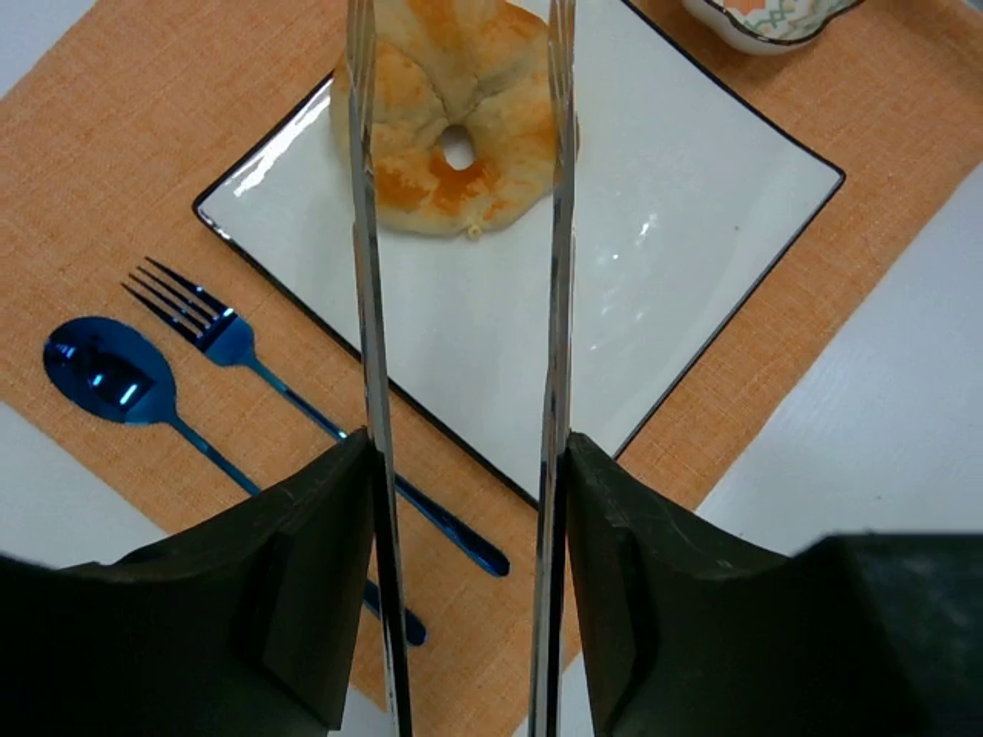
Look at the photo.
How big is the sideways gap from the hand to the blue fork seen at [231, 343], and which way? Round it.
Answer:
Roughly 0.12 m to the left for the blue fork seen at [231, 343].
Do you have the white square plate in sight?
Answer:
yep
find the forward offset of the blue spoon seen at [95, 375] from the fingertips along the tool axis
Round it.
Answer:
About 0.08 m.
Does the photo show an orange placemat?
Answer:
yep
